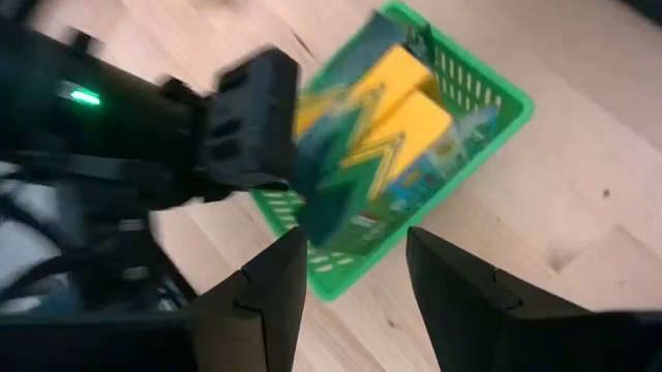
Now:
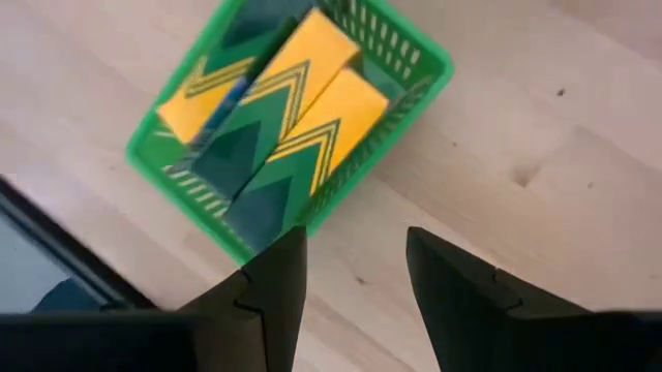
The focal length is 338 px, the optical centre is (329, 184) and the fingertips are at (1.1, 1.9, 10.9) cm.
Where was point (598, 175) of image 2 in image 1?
[630, 274]
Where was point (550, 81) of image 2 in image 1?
[597, 181]
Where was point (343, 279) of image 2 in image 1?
[375, 318]
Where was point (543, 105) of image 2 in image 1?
[589, 201]
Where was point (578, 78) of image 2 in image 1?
[624, 182]
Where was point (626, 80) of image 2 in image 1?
out of view
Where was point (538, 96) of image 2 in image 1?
[585, 192]
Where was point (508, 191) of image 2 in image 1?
[542, 273]
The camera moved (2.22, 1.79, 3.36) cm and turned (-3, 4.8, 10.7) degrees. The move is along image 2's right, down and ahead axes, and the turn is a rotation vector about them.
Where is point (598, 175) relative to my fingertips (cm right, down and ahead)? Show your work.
Match in image 1: (630, 274)
Lens distortion: small
Without the rotation = (630, 274) rotated by (3, -4.8, -10.7) degrees = (589, 200)
Shift in y = 200 - 175 = 25 px
Pixels from centre = 200 - 184 = 16 px
Depth = (focal length * move down - pixels from centre * move ahead) / shift = (338 * 1.79 - 16 * 3.36) / 25 = (605.02 - 53.76) / 25 = 551.26 / 25 = 22.1 cm
Right of the camera ≈ 17.9 cm
Down from the camera ≈ -0.6 cm
Offset = (right, down, depth) - fingertips = (17.9, -0.6, 22.1) - (1.1, 1.9, 10.9) = (16.8, -2.5, 11.2) cm
Is that point where the fingertips would close? no
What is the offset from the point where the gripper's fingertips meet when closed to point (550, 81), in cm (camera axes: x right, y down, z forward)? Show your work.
Match in image 1: (597, 181)
Lens distortion: small
Without the rotation = (597, 181) rotated by (3, -4.8, -10.7) degrees = (549, 120)
Shift in y = 120 - 81 = 39 px
Pixels from centre = 120 - 184 = -64 px
Depth = (focal length * move down - pixels from centre * move ahead) / shift = (338 * 1.79 - (-64) * 3.36) / 39 = (605.02 - (-215.04)) / 39 = 820.06 / 39 = 21.0 cm
Right of the camera ≈ 14.0 cm
Down from the camera ≈ -6.5 cm
Offset = (right, down, depth) - fingertips = (14.0, -6.5, 21.0) - (1.1, 1.9, 10.9) = (12.9, -8.4, 10.1) cm
Is that point where the fingertips would close? no
